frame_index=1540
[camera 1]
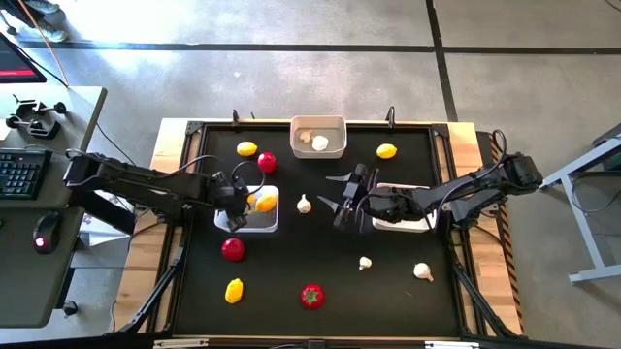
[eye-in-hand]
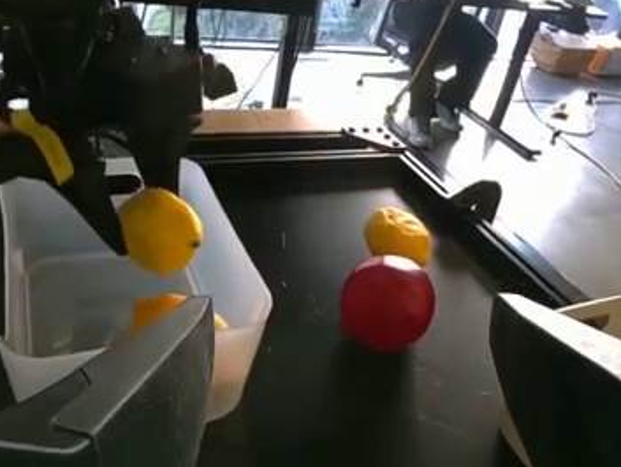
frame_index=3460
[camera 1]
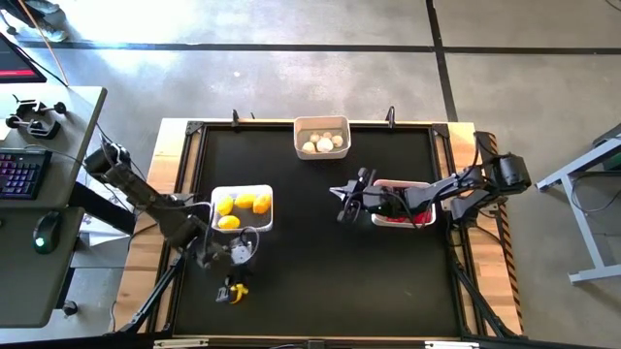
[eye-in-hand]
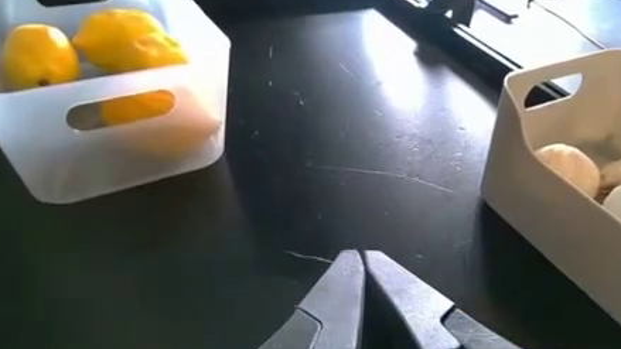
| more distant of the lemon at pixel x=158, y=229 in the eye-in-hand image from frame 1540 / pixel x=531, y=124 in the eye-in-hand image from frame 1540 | Pixel x=531, y=124 in the eye-in-hand image from frame 1540. |
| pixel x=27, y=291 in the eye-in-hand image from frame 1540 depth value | 40.8 centimeters. |
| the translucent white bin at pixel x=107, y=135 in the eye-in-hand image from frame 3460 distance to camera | 26.5 centimeters. |
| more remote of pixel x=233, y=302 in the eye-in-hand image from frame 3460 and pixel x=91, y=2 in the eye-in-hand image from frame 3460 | Pixel x=91, y=2 in the eye-in-hand image from frame 3460. |
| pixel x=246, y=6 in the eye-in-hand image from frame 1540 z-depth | 89.2 centimeters. |
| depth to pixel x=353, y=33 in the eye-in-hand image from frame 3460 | 51.3 centimeters. |
